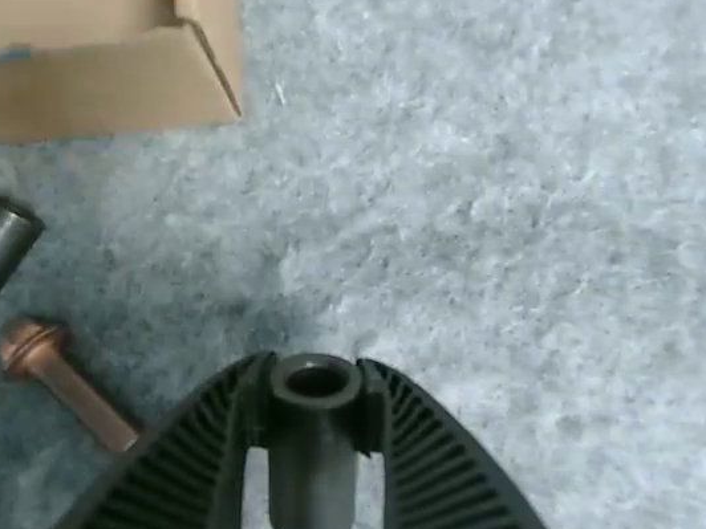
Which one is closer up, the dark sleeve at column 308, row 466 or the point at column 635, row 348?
The dark sleeve at column 308, row 466, I think.
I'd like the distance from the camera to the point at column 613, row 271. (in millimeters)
166 mm, roughly.
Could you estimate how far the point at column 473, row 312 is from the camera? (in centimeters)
About 16.6 cm.
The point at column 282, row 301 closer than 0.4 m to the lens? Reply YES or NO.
YES.
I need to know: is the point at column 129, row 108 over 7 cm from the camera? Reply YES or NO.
YES.
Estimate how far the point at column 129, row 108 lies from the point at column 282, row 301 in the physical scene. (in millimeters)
Around 68 mm.
